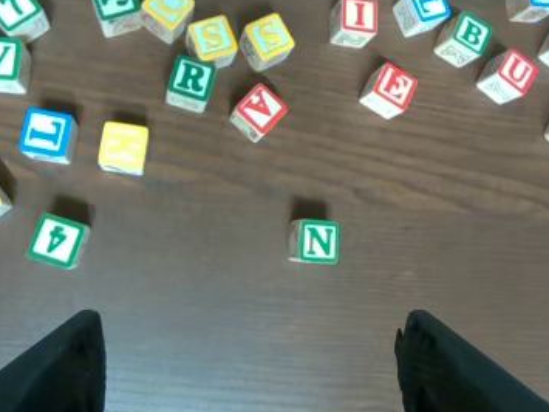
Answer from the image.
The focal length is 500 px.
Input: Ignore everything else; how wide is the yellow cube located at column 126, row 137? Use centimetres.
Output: 3.1 centimetres
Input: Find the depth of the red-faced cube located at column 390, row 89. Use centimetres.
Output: 39.3 centimetres
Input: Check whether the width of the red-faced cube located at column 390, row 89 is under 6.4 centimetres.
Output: yes
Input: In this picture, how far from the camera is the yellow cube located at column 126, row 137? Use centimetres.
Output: 34.7 centimetres
